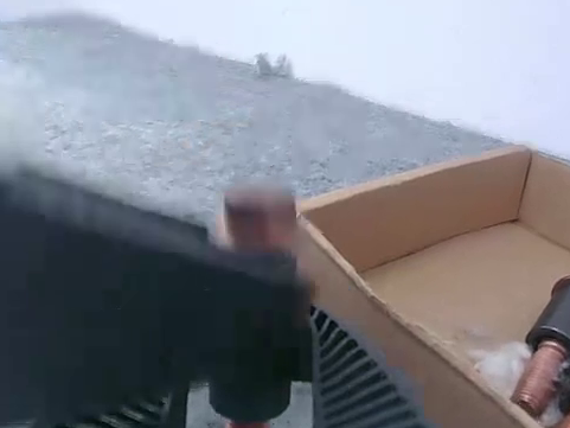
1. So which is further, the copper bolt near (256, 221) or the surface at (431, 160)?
the surface at (431, 160)
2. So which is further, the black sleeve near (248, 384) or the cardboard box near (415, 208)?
the cardboard box
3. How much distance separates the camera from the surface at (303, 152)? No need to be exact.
approx. 38cm
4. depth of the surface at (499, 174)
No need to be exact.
approx. 28cm
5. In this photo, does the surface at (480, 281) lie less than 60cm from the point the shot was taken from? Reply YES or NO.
YES
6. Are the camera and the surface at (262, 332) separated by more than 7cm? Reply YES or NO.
YES
